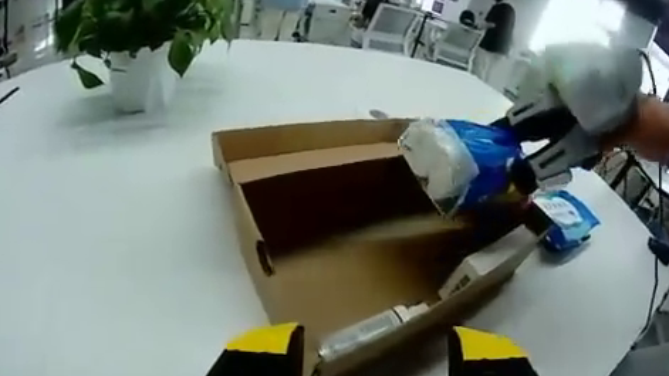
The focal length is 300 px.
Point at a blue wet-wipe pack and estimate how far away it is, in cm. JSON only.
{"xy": [459, 158], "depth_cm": 22.6}
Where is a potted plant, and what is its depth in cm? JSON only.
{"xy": [169, 19], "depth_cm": 32.0}
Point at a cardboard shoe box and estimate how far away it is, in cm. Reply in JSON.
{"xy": [343, 236], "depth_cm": 32.1}
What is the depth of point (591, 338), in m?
0.276
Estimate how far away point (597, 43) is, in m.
0.160
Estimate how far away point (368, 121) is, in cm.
45.6
